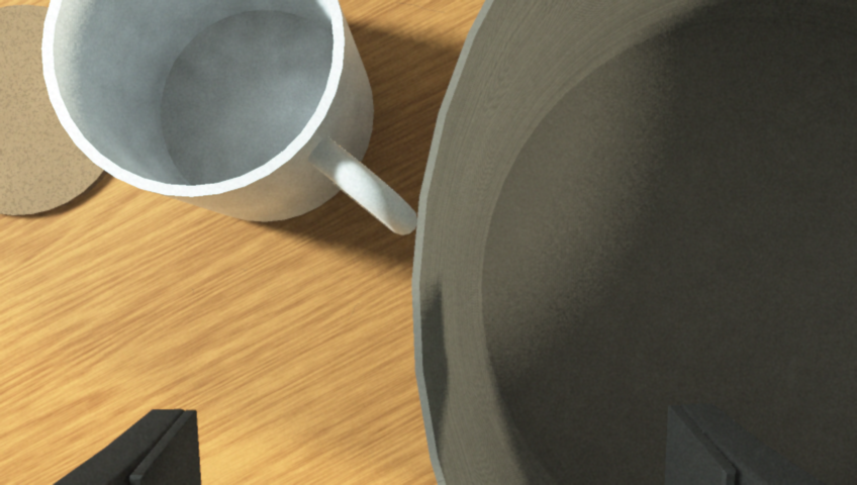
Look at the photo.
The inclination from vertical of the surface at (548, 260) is 90 deg.
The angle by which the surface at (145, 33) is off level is 90 deg.
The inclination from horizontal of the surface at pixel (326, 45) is 0 deg.
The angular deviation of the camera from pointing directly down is 4 deg.
